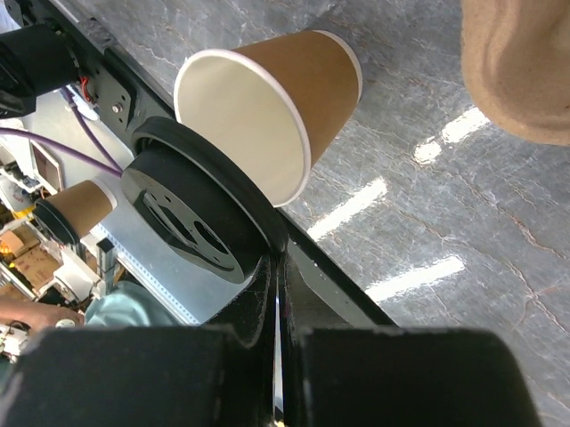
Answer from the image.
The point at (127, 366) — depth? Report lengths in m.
~0.031 m
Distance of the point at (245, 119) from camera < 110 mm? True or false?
false
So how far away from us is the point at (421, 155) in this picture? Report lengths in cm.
~22.8 cm
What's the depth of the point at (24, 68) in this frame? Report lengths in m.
~0.337 m
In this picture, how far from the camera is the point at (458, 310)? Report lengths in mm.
~293 mm
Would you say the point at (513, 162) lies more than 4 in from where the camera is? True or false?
true
